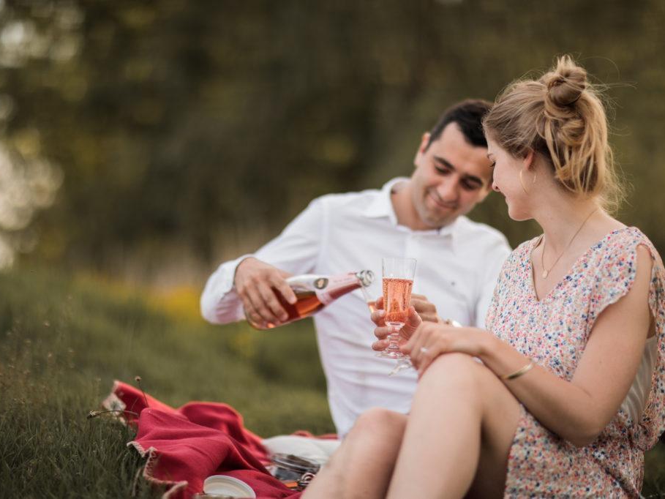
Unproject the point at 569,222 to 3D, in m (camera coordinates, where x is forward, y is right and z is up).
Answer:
(2.69, 0.80, 0.09)

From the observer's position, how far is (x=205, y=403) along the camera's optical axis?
11.9ft

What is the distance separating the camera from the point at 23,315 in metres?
5.96

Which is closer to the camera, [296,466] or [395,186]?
[296,466]

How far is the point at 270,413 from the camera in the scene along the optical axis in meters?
5.59

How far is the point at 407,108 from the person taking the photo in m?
12.6

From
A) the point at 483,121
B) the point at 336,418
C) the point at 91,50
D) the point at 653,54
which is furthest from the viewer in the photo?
the point at 91,50

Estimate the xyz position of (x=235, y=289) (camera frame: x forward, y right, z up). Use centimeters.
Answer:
(379, -47, -19)

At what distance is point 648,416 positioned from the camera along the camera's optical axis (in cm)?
265

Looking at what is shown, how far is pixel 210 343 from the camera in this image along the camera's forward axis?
780 centimetres

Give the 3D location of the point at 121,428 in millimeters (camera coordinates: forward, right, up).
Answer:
(3154, -850, -719)

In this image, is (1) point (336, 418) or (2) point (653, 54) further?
(2) point (653, 54)

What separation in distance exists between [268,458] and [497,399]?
5.47 feet

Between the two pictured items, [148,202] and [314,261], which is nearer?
[314,261]

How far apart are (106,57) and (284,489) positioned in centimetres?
1341

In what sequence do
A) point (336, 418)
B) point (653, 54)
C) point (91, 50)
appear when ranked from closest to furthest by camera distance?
point (336, 418) < point (653, 54) < point (91, 50)

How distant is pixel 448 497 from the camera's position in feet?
7.01

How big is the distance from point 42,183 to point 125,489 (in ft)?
45.2

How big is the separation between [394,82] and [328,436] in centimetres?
942

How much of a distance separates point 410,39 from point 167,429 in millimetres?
10458

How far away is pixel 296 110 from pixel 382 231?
9.52m

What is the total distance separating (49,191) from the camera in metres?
15.5

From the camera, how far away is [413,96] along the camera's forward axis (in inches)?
500
